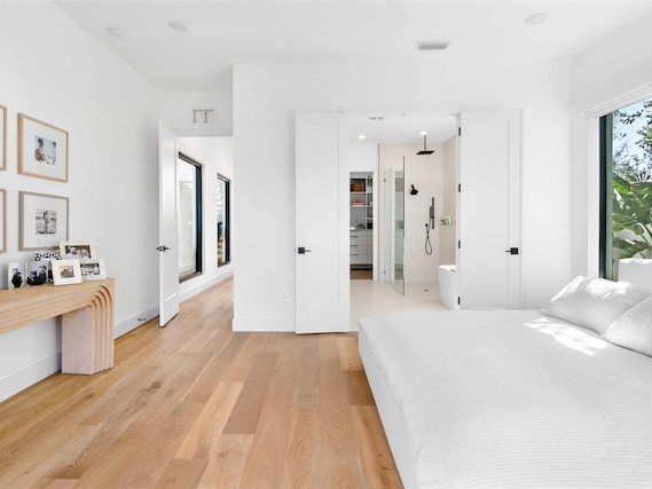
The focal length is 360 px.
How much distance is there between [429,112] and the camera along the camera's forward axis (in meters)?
3.89

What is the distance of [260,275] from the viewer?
387 cm

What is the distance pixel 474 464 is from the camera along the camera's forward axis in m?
1.10

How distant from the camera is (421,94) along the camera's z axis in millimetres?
3863

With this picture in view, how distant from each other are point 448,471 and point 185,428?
1444mm

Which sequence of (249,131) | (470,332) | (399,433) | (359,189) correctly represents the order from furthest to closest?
(359,189) > (249,131) > (470,332) > (399,433)

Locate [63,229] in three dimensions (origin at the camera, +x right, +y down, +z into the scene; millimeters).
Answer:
(-2134, -122, 2853)

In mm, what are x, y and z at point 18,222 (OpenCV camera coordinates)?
(-2129, -152, 2420)

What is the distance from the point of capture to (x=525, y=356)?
1.73 metres

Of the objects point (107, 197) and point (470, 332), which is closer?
point (470, 332)

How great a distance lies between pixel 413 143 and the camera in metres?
6.99

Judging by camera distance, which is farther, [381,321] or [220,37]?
[220,37]

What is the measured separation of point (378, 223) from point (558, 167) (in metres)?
3.65

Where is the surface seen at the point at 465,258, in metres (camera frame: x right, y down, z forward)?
(1.46, 0.14, 3.85)

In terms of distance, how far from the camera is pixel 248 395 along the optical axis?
234cm

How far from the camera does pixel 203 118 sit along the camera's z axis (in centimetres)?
448

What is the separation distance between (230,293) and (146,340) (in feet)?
8.12

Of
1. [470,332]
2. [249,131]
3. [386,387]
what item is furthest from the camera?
[249,131]

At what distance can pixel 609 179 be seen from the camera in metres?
3.59

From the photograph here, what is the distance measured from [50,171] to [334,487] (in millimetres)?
2919

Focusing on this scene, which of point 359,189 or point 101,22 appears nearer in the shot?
point 101,22

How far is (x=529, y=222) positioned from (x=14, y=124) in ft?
15.0

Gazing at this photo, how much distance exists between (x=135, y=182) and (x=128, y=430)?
2.85 meters
